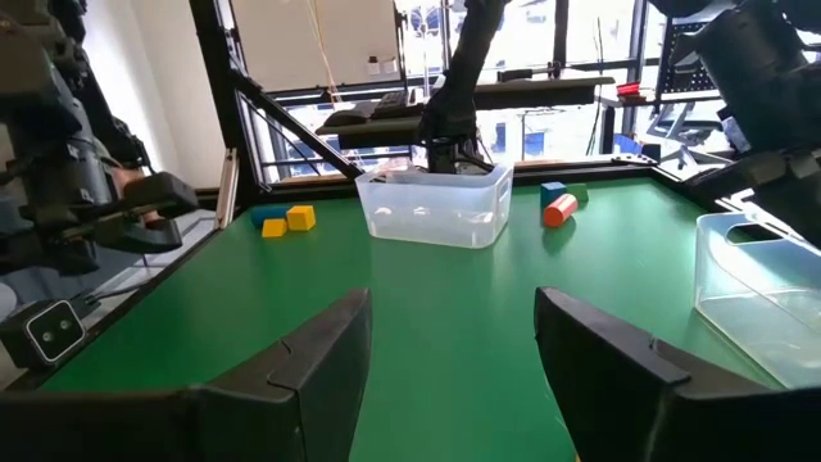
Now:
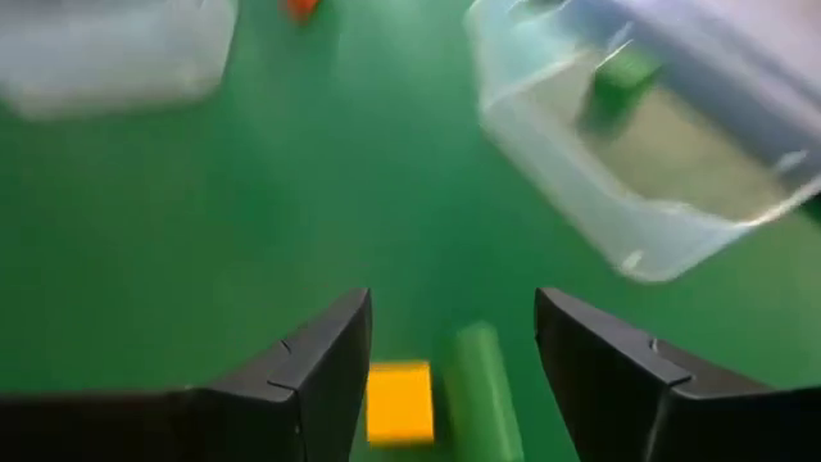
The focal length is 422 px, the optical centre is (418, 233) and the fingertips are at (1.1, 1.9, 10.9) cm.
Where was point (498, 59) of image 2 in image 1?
[719, 265]
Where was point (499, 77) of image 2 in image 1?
[719, 282]
